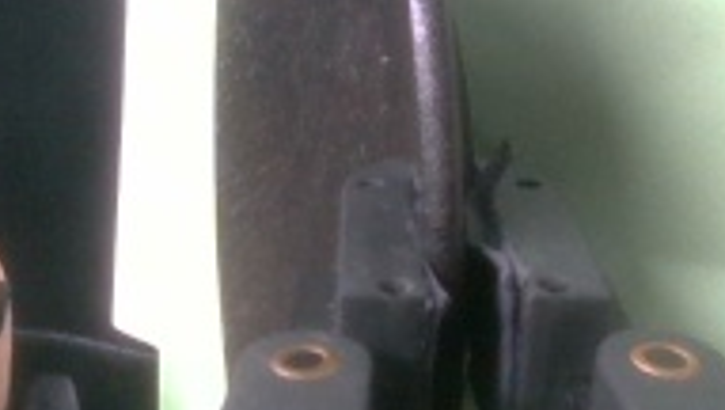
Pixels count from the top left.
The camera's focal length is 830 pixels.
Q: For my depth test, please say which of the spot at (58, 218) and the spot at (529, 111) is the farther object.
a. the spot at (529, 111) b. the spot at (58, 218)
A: b. the spot at (58, 218)
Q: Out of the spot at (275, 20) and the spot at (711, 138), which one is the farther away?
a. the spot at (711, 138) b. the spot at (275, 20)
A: b. the spot at (275, 20)
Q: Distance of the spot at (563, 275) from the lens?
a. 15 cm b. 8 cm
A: b. 8 cm
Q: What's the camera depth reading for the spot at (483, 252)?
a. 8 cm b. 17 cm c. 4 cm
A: a. 8 cm
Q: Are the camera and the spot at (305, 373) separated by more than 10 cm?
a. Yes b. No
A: b. No
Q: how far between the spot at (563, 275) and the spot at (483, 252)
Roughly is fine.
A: 1 cm
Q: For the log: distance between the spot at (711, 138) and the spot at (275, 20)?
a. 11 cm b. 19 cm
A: a. 11 cm
